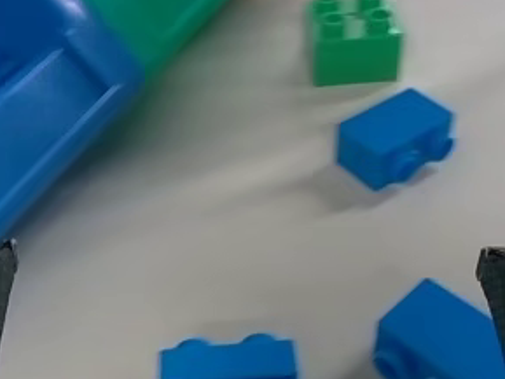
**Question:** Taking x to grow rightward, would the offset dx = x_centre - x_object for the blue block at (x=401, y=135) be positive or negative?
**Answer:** Negative

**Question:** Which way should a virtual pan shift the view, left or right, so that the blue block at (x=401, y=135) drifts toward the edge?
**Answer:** Left

